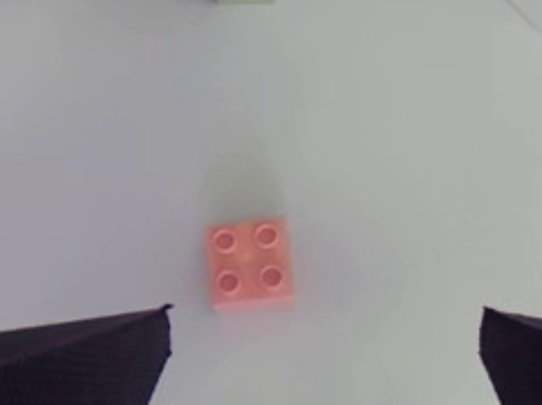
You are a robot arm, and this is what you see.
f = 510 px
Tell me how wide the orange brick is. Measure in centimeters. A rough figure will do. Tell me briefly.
The orange brick: about 3 centimetres.
